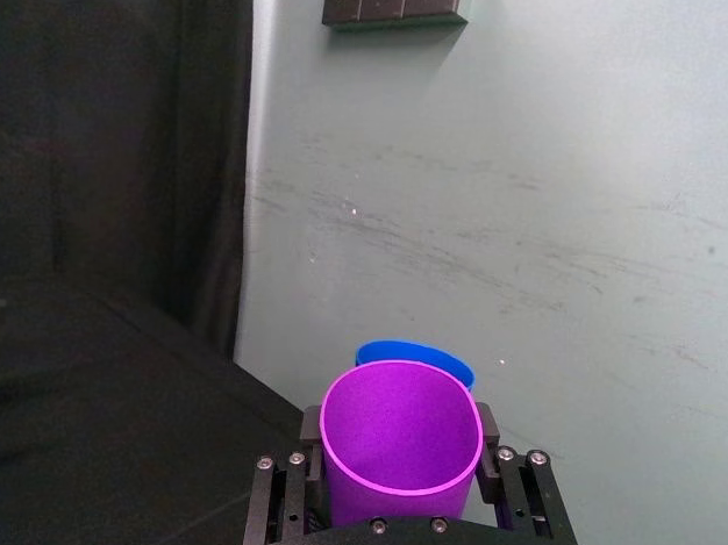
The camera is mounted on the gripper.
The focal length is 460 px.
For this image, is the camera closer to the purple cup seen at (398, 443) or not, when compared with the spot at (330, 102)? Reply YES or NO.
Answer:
YES
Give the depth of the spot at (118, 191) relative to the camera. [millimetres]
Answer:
The depth is 797 millimetres.
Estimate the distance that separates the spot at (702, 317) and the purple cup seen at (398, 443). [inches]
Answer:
I'd say 18.3 inches.
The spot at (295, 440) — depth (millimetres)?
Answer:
449 millimetres from the camera.
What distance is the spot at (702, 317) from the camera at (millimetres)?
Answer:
Its depth is about 481 millimetres.
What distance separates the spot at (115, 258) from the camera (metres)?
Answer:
0.827 metres.
